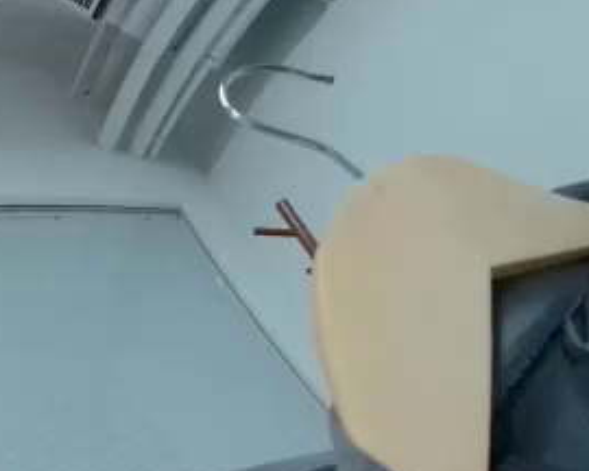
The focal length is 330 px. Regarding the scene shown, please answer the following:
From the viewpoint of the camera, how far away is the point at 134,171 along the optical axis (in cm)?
117.9

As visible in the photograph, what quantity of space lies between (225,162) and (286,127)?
30.7cm

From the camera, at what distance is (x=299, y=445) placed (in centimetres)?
77.1

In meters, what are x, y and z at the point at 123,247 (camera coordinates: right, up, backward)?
(-0.471, -0.023, -0.922)

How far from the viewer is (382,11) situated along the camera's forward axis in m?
1.026

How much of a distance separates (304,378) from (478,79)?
1068mm

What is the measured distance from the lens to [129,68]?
1065 mm

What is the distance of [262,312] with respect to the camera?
1.085m

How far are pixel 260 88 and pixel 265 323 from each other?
2.887 ft

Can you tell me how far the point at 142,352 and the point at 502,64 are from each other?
48.26 inches

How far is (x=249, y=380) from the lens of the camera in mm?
851

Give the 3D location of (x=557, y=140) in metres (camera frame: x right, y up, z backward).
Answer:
(0.713, 0.305, -0.730)

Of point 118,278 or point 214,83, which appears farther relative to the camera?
point 214,83

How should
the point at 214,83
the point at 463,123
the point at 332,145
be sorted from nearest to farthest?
the point at 463,123
the point at 332,145
the point at 214,83

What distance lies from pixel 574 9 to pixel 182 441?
154.2 cm

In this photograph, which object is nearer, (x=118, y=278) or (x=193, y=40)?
(x=118, y=278)

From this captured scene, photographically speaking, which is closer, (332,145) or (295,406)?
(295,406)

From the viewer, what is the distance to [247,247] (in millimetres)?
1291

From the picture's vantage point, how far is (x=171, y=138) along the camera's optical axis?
1.465 meters

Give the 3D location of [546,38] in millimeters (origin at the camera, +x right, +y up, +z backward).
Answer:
(687, 636, -733)

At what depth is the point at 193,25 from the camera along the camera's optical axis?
1.050 m

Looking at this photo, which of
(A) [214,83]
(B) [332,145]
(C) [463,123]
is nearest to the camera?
(C) [463,123]

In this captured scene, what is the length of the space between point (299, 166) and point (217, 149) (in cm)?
41.5
